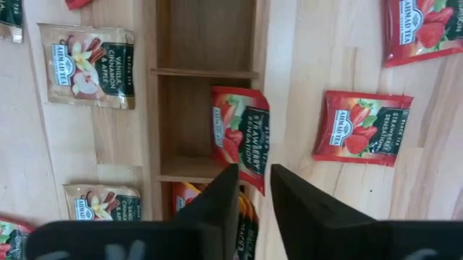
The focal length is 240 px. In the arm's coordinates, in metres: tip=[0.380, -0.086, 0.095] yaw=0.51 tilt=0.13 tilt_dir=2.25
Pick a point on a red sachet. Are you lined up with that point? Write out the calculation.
Red sachet: at (241, 135)
Where the gripper would land: (250, 145)
Offset right in the picture ≈ -0.006 m
Offset up in the picture ≈ 0.003 m
Picture right, in the arm's axes = (cos(yaw), sin(yaw)) = (cos(0.51), sin(0.51)) = (0.873, 0.488)
Picture up, in the arm's axes = (-sin(yaw), cos(yaw)) = (-0.488, 0.873)
Move = offset right × picture right + offset up × picture up = -0.006 × (0.873, 0.488) + 0.003 × (-0.488, 0.873) = (-0.007, 0.000) m
Goal = tip + move = (0.380, -0.086) + (-0.007, 0.000) = (0.373, -0.086) m
Length of the move = √((-0.007)² + 0.000²) = 0.007 m
Lined up (within 0.02 m)? 0.007 < 0.02, so yes
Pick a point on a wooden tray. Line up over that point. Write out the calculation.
Wooden tray: at (151, 123)
Where the gripper would land: (250, 145)
Offset right in the picture ≈ -0.068 m
Offset up in the picture ≈ 0.010 m
Picture right, in the arm's axes = (cos(yaw), sin(yaw)) = (cos(0.51), sin(0.51)) = (0.873, 0.488)
Picture up, in the arm's axes = (-sin(yaw), cos(yaw)) = (-0.488, 0.873)
Move = offset right × picture right + offset up × picture up = -0.068 × (0.873, 0.488) + 0.010 × (-0.488, 0.873) = (-0.064, -0.024) m
Goal = tip + move = (0.380, -0.086) + (-0.064, -0.024) = (0.316, -0.110) m
Length of the move = √((-0.064)² + (-0.024)²) = 0.068 m
Already lined up (within 0.02 m)? 0.068 ≥ 0.02, so no
